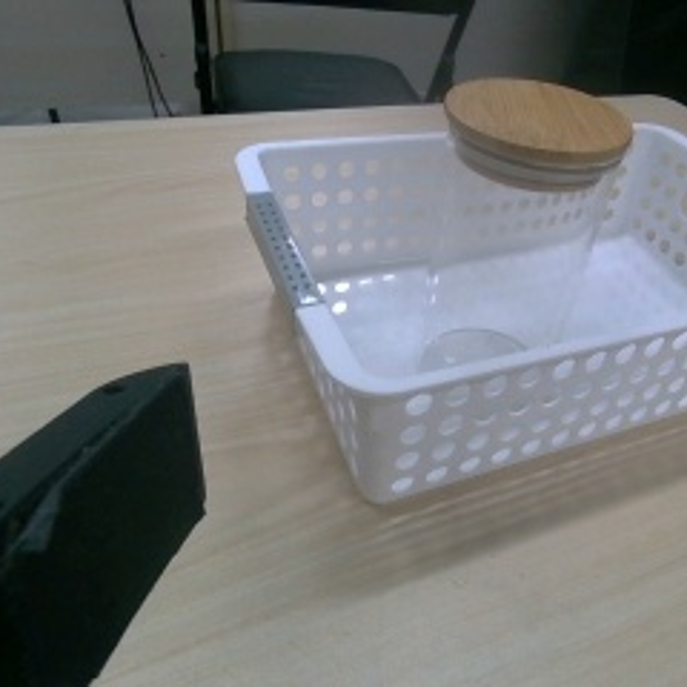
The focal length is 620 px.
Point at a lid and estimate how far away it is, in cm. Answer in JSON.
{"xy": [545, 135], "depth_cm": 20.3}
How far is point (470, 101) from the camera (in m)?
0.219
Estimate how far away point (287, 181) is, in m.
0.304
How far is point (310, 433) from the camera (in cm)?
26.1
